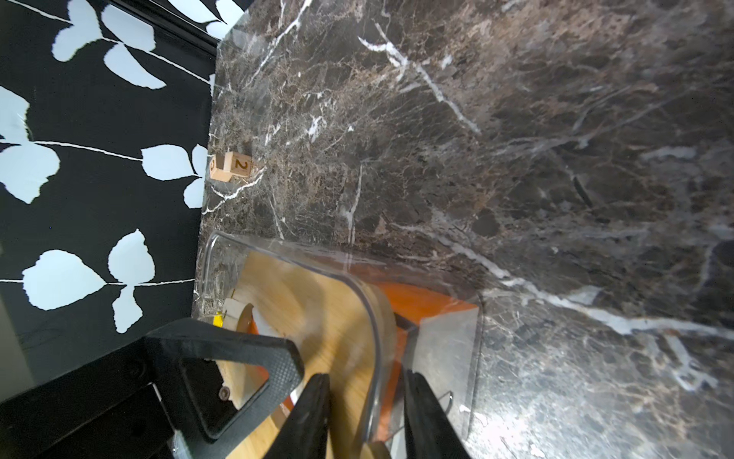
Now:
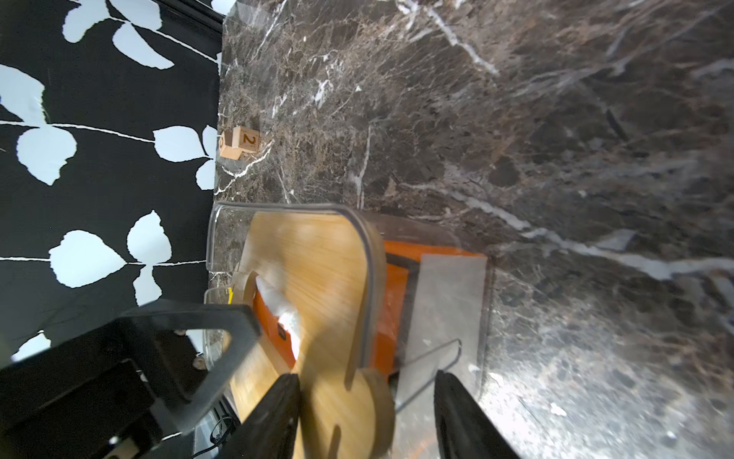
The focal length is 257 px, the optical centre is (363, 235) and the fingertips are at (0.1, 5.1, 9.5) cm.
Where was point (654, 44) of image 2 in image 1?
[611, 126]
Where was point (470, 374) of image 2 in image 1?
[461, 414]
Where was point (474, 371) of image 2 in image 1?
[464, 411]
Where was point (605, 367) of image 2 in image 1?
[578, 412]
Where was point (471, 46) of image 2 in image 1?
[456, 104]
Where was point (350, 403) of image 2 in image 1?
out of view
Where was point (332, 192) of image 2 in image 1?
[324, 225]
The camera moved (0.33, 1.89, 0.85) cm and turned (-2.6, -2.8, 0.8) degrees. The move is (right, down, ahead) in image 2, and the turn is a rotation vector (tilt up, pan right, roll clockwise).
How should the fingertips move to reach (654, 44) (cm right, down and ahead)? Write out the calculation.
In image 1: (611, 126)
Lens distortion: small
Corrected for the turn = (611, 126) rotated by (2.6, 2.8, -0.8) degrees = (641, 102)
Parallax in y = 102 - 44 = 58 px
Pixels from centre = 102 - 235 = -133 px
Depth = (focal length × move down - pixels from centre × move ahead) / parallax = (257 × 1.89 - (-133) × 0.85) / 58 = (485.73 - (-113.05)) / 58 = 598.78 / 58 = 10.3 cm
Right of the camera ≈ 11.7 cm
Down from the camera ≈ -7.2 cm
Offset = (right, down, depth) - fingertips = (11.7, -7.2, 10.3) - (0.1, 5.1, 9.5) = (11.6, -12.3, 0.8) cm
Would the fingertips close on that exact spot? no
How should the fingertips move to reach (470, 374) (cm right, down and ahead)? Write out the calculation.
In image 1: (461, 414)
Lens distortion: small, but non-square pixels can throw off triangulation
Depth ≈ 15.6 cm
Right of the camera ≈ 6.5 cm
Down from the camera ≈ 7.8 cm
Offset = (right, down, depth) - fingertips = (6.5, 7.8, 15.6) - (0.1, 5.1, 9.5) = (6.4, 2.7, 6.1) cm
Would the fingertips close on that exact spot? no
